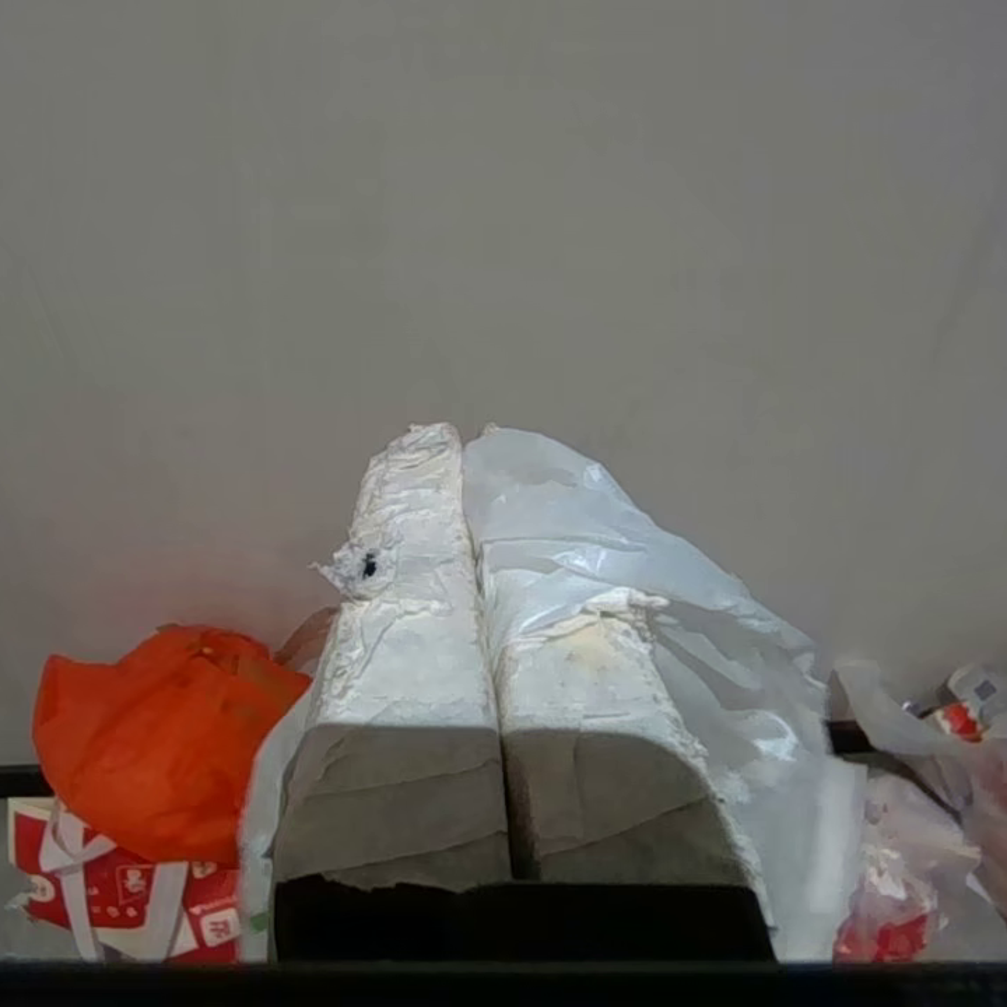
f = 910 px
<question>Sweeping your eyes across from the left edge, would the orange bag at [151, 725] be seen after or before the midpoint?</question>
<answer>before</answer>
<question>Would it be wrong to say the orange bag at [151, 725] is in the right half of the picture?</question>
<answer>yes</answer>
